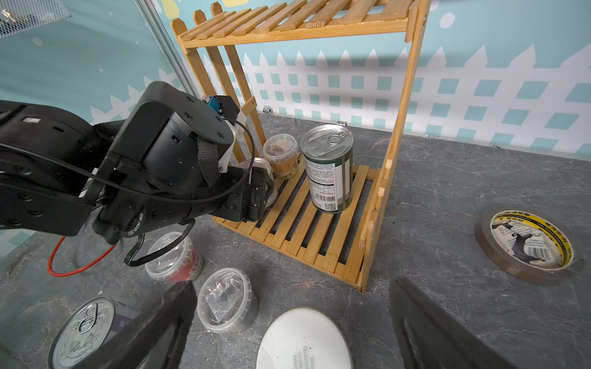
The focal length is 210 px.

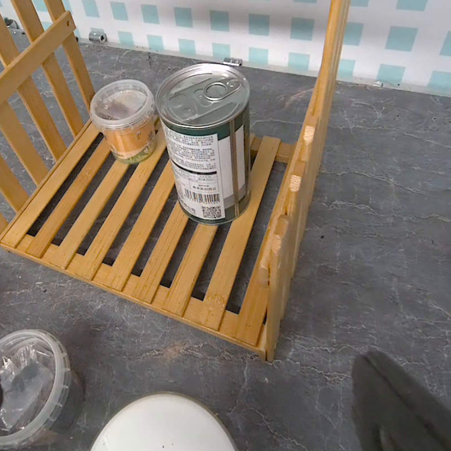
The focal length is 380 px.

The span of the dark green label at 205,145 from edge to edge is seven centimetres.
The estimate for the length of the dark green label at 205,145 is fourteen centimetres.
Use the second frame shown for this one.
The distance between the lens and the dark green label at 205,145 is thirty centimetres.
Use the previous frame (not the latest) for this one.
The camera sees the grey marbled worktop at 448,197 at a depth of thirty-six centimetres.
